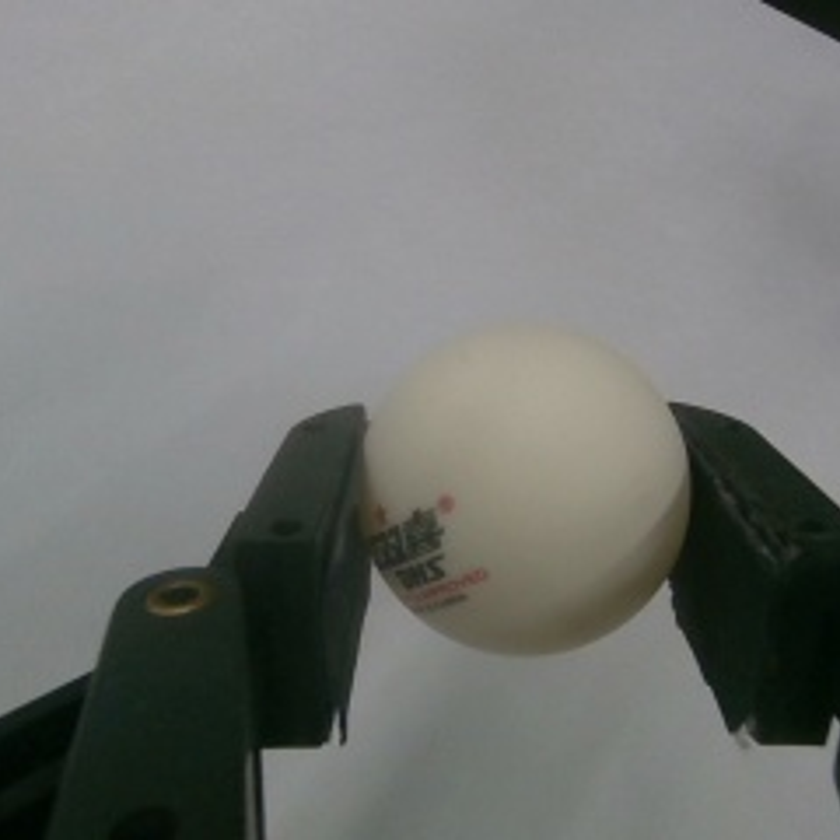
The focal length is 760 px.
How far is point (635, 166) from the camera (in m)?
0.31
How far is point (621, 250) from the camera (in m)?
0.28
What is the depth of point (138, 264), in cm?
22.3
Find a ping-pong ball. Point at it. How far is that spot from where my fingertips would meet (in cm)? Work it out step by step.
Where the fingertips would meet: at (506, 471), depth ~ 11.4 cm
Ping-pong ball: at (526, 460), depth ~ 7.0 cm
Forward = object depth - fingertip depth = 7.0 - 11.4 = -4.4 cm
Right of the fingertips ~ -0.2 cm
Down from the fingertips ~ -0.4 cm
Total distance = sqrt(forward**2 + right**2 + down**2) = sqrt((-4.4)**2 + (-0.2)**2 + (-0.4)**2) = 4.4 cm
